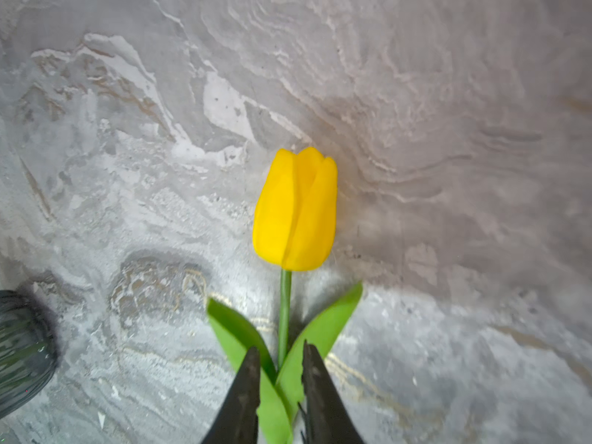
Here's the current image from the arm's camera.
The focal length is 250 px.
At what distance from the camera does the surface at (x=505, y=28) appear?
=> Roughly 8.1 cm.
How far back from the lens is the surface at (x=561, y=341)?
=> Roughly 9.5 cm.
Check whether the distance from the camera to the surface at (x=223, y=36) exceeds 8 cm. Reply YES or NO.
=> YES.
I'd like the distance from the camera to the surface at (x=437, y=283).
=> Roughly 10.4 cm.
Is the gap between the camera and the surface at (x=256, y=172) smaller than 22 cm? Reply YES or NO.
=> YES.
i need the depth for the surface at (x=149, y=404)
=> Roughly 19.4 cm.
